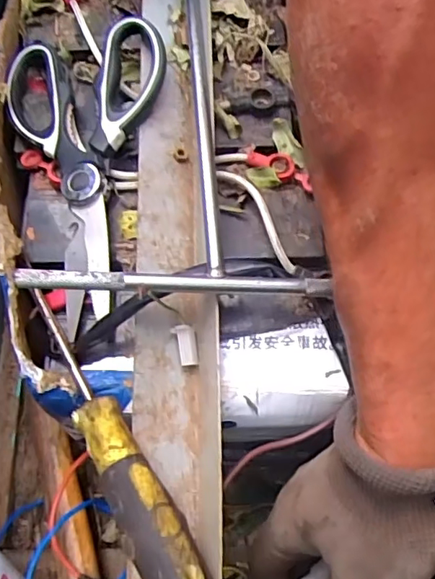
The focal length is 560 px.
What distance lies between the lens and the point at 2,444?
1.400ft

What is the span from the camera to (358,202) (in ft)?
0.694

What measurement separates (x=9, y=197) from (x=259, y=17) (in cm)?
19.8

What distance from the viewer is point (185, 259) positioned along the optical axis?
30.2 centimetres

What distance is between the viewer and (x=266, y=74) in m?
0.365

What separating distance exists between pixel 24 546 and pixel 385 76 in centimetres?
38.8

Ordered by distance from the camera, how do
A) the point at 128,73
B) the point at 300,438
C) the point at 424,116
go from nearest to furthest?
the point at 424,116
the point at 300,438
the point at 128,73

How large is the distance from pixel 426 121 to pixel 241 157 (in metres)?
0.150

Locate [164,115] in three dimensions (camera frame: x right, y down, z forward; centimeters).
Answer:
(-3.1, -10.2, 32.9)

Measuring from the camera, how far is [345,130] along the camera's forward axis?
0.666ft

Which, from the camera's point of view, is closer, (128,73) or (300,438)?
(300,438)

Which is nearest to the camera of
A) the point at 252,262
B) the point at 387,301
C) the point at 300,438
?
the point at 387,301

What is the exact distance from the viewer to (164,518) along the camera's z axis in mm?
221

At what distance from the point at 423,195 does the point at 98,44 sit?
0.843 feet

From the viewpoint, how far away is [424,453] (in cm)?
22.7

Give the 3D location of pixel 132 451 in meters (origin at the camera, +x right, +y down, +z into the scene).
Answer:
(-0.037, 0.071, 0.239)

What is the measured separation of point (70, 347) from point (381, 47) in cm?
19.0

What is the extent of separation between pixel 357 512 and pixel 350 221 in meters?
0.122

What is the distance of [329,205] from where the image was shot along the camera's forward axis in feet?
0.738

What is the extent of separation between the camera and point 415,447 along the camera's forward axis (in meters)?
0.227

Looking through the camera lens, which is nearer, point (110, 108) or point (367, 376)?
point (367, 376)

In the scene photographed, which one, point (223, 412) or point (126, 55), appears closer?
point (223, 412)

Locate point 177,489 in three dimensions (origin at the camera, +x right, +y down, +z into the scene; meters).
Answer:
(-0.019, 0.094, 0.258)
